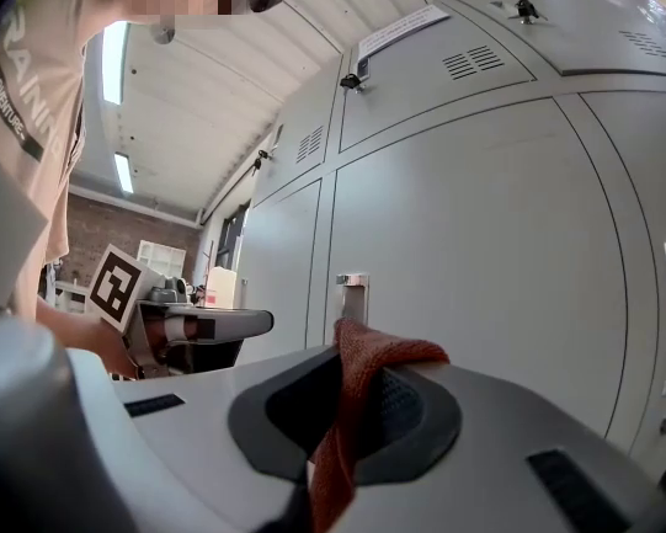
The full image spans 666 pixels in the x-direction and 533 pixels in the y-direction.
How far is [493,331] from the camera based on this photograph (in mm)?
98

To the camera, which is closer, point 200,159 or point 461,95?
point 461,95

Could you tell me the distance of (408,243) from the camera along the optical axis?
154 millimetres

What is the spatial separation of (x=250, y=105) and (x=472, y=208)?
7.282 feet

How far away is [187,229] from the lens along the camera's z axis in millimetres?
3663

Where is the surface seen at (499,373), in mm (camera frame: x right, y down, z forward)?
(110, 76, 89)

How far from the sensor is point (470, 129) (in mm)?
118

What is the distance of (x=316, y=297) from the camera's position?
224mm

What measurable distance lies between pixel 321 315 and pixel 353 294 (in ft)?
0.170

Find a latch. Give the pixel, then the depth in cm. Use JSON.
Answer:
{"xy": [352, 294], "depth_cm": 18.7}

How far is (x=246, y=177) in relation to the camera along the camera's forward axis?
2.215m

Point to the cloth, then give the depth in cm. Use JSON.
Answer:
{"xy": [349, 410], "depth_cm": 8.8}

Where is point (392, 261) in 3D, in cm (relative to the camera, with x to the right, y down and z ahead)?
(5.3, -0.4, 16.2)

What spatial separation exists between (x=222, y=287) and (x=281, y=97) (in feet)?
5.787

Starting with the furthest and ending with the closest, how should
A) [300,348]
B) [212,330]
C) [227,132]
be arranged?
[227,132] → [300,348] → [212,330]

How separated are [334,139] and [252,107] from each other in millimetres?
1982

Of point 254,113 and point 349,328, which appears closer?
point 349,328

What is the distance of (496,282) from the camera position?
0.331 ft

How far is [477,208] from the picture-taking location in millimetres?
115
